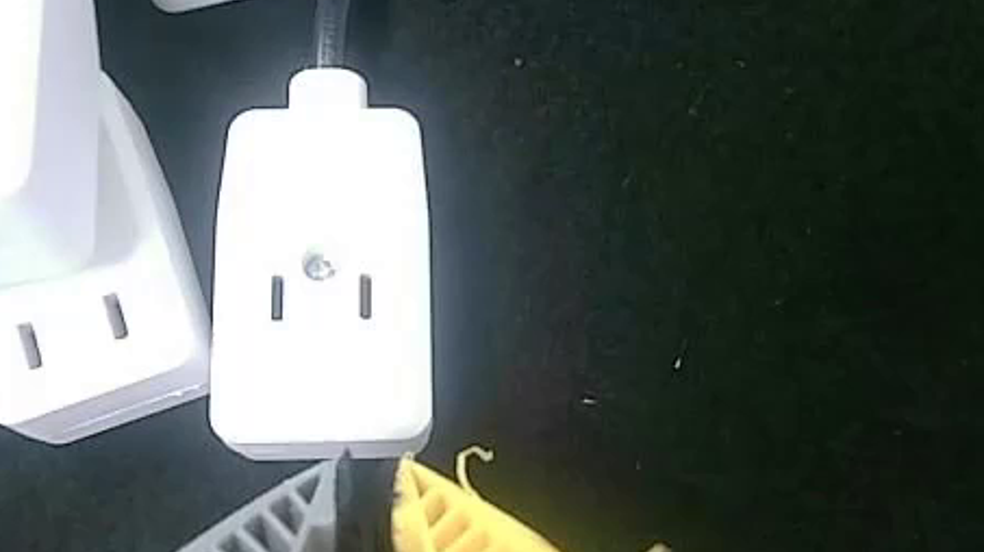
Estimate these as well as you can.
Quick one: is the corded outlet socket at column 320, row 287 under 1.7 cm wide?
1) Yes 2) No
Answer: 2)
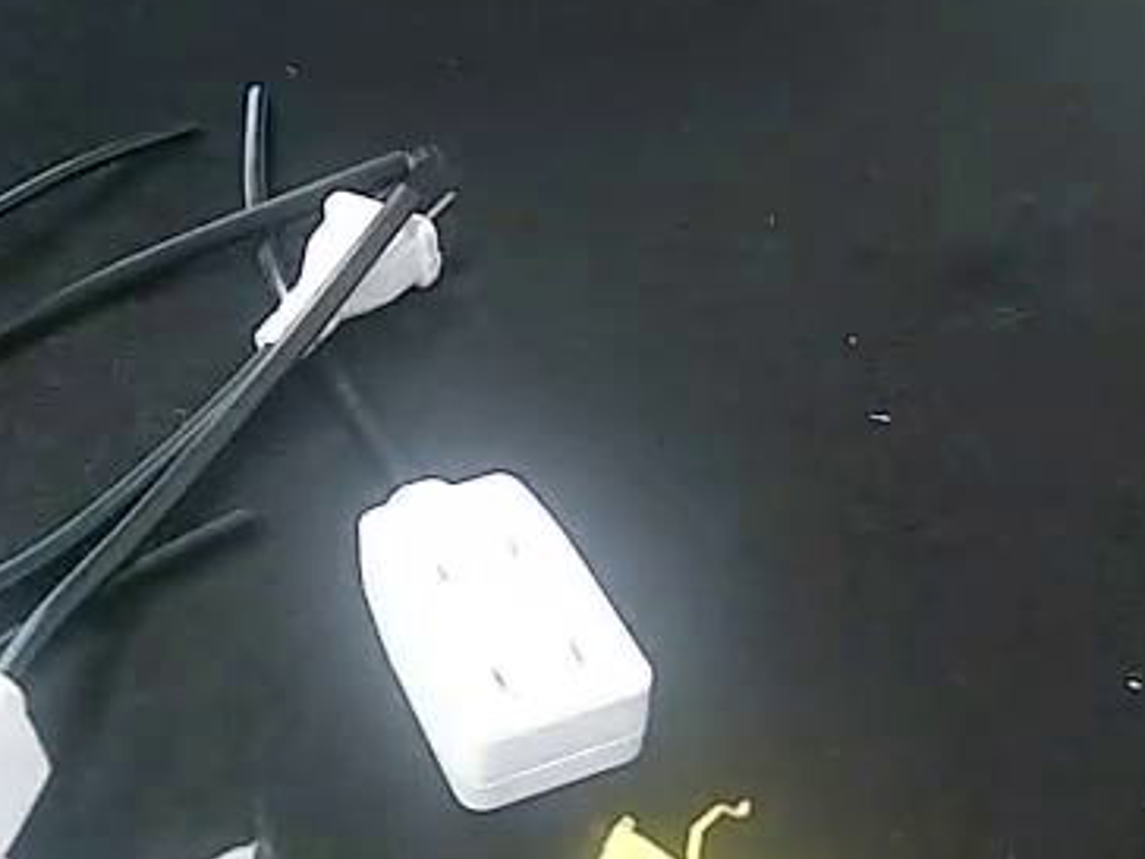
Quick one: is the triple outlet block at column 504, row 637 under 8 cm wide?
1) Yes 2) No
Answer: 1)
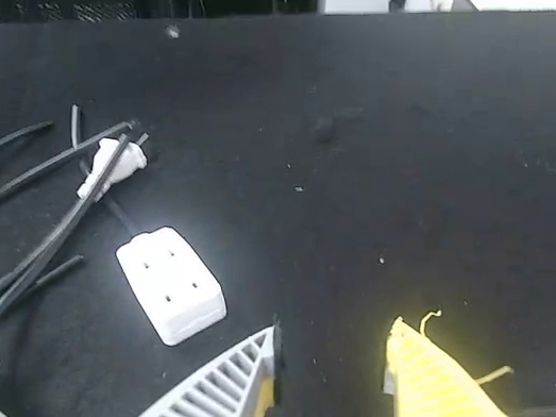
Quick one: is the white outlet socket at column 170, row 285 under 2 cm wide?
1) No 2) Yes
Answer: 1)
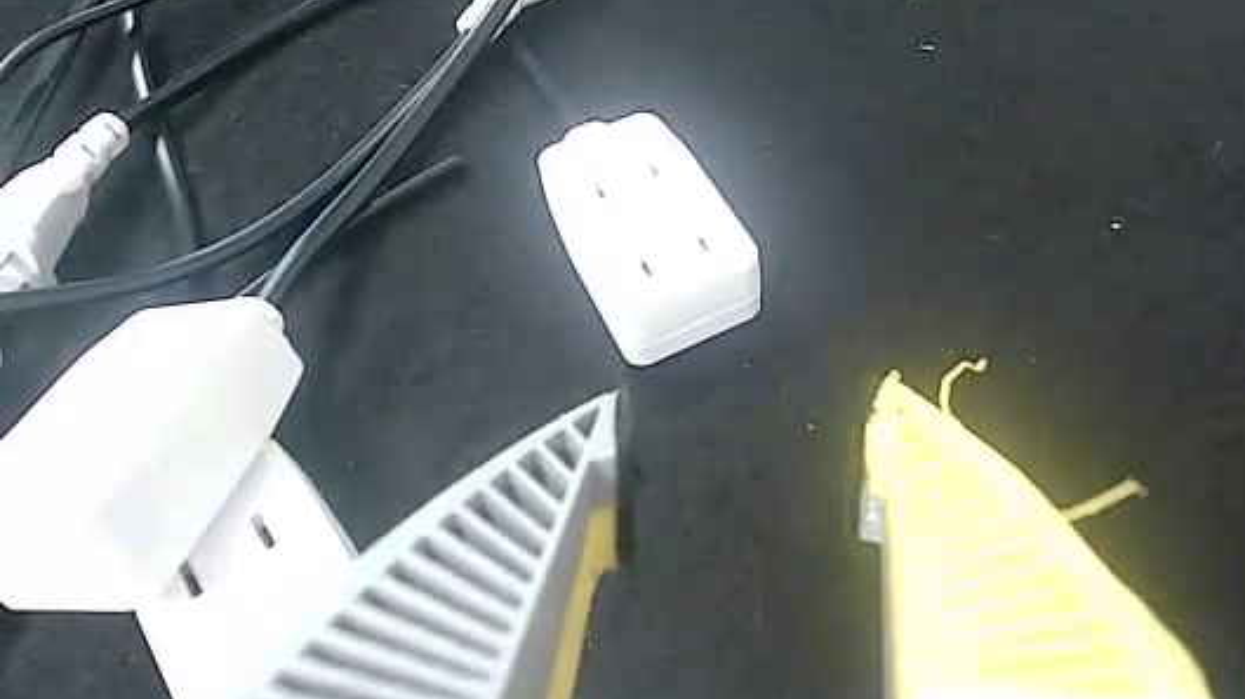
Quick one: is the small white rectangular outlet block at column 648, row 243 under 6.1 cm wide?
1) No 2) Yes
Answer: 2)
